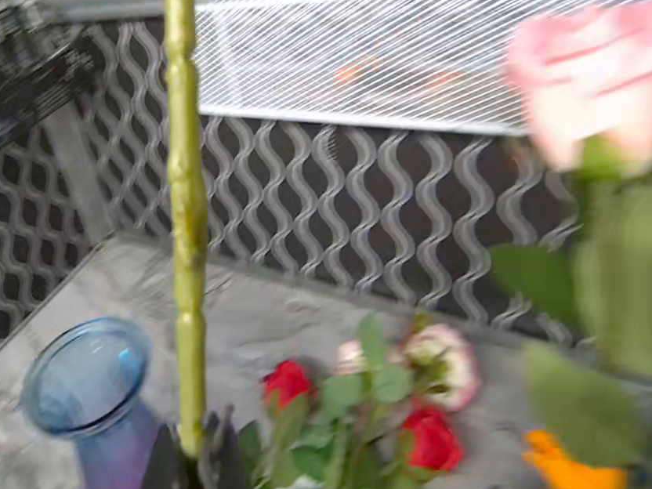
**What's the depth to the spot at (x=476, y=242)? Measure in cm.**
around 66 centimeters

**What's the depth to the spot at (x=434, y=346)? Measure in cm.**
around 60 centimeters

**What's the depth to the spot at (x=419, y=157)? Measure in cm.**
around 63 centimeters

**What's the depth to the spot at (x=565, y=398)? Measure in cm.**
around 22 centimeters

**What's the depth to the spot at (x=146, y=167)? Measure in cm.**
around 81 centimeters

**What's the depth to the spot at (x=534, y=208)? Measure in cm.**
around 61 centimeters

